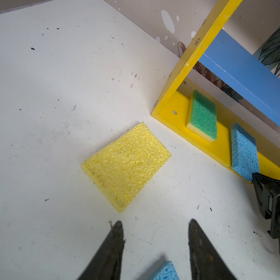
Estimate the camera's range to the green-topped sponge at [202, 116]. No need to be exact. Reply in plain English.
Answer:
Around 14 inches.
aligned with the green-topped sponge at [202, 116] within 2 inches?
Answer:
No
